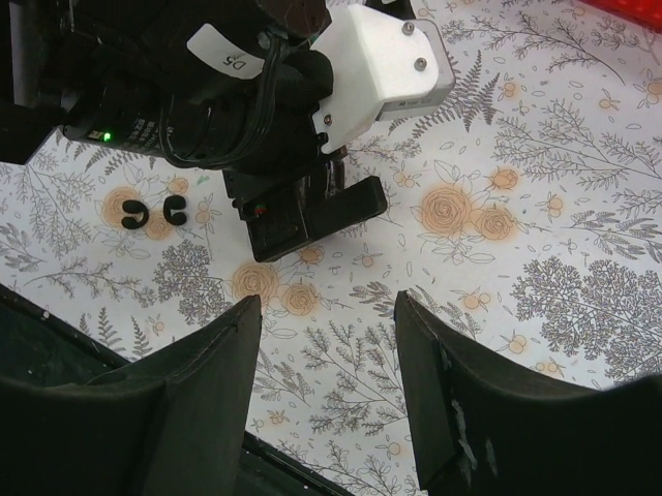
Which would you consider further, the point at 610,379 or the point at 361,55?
the point at 610,379

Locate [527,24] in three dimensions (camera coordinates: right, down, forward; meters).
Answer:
(0.173, -0.202, 0.356)

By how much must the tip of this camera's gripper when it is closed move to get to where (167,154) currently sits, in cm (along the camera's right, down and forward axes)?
(-7.2, -6.3, 3.2)

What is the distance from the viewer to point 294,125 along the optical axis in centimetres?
22.4

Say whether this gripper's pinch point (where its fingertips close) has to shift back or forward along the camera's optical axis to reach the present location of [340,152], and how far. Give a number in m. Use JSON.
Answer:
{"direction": "forward", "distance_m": 0.078}

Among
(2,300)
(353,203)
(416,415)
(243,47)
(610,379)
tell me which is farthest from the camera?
(2,300)

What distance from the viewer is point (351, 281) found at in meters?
0.337

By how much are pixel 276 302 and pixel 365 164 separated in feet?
0.459

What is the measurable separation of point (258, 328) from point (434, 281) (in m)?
0.217

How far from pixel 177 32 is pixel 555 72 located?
1.100ft

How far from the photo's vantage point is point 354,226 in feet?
1.129

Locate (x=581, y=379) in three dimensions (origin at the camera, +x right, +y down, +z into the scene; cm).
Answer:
(19.0, 9.7, 30.5)

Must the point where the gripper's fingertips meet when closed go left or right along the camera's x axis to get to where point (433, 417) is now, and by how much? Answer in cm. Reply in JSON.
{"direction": "right", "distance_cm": 2.5}

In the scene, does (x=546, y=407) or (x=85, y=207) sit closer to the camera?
(x=546, y=407)

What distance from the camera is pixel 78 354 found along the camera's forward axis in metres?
0.356

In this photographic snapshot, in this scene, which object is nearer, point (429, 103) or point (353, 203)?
point (429, 103)

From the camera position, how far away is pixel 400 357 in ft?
0.456

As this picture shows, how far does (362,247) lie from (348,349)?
0.085 m

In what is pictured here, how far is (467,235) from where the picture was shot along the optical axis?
333 millimetres

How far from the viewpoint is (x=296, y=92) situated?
0.206 m

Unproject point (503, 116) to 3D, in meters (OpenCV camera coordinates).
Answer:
(0.147, -0.117, 0.345)

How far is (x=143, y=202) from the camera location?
0.371 metres

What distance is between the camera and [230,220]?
0.358m

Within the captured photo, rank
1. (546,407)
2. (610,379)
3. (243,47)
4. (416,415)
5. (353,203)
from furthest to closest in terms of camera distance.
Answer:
(610,379) > (353,203) > (243,47) > (416,415) > (546,407)

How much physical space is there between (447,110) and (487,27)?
87 mm

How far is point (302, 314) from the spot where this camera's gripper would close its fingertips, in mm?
192

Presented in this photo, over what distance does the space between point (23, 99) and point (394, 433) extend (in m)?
0.304
